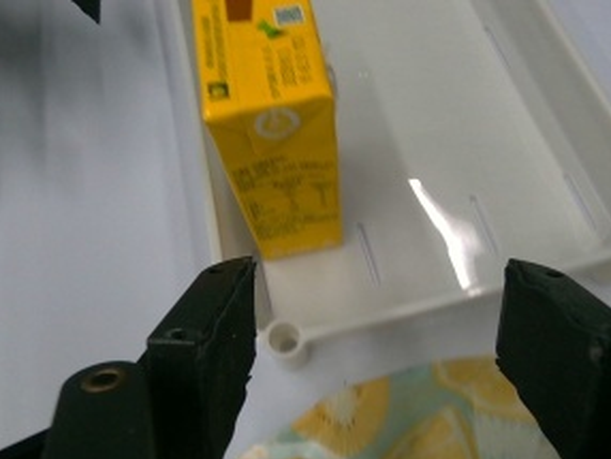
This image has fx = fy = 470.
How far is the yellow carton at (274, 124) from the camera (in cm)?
15.0
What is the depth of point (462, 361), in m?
0.167
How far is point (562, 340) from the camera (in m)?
0.078
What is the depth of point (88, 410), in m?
0.060
